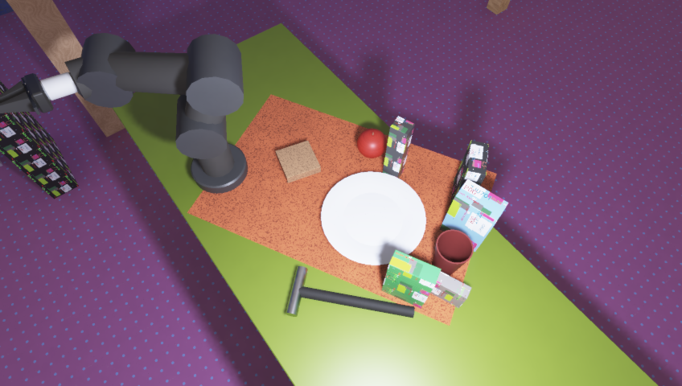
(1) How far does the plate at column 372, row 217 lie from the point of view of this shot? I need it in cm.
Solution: around 109.5 centimeters
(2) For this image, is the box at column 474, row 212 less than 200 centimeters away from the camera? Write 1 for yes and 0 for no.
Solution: 1
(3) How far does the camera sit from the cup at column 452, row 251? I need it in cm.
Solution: around 102.1 centimeters
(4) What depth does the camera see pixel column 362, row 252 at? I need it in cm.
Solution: around 103.8 centimeters
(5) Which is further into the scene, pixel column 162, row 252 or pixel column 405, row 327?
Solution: pixel column 162, row 252
